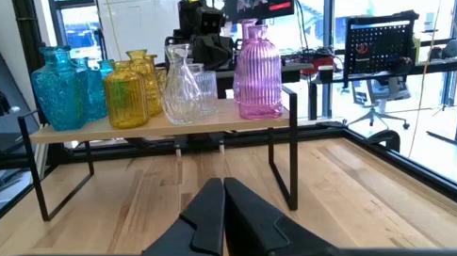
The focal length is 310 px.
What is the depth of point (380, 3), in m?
3.410
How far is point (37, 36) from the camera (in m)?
0.685
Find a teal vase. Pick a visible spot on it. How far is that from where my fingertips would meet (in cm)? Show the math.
Where the fingertips would meet: at (223, 190), depth ≈ 10.9 cm
Teal vase: at (59, 80), depth ≈ 45.0 cm
Forward = object depth - fingertip depth = 45.0 - 10.9 = 34.1 cm
Right of the fingertips ≈ -20.7 cm
Down from the fingertips ≈ -10.4 cm
Straight-line distance = sqrt(forward^2 + right^2 + down^2) = sqrt(34.1^2 + (-20.7)^2 + (-10.4)^2) = 41.2 cm
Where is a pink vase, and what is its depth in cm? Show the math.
Location: (260, 105)
Edge pixels: (260, 25), (260, 119)
Size in the image = 119 - 25 = 94 px
Actual size ≈ 13.1 cm
Depth = focal length * actual size / size in the image = 310 * 13.1 / 94 = 43.2 cm
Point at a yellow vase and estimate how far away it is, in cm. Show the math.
Location: (124, 85)
Edge pixels: (121, 61), (129, 127)
Size in the image = sqrt((129 - 121)^2 + (127 - 61)^2) = 66 px
Actual size ≈ 10.3 cm
Depth = focal length * actual size / size in the image = 310 * 10.3 / 66 = 48.4 cm
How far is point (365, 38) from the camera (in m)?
2.095
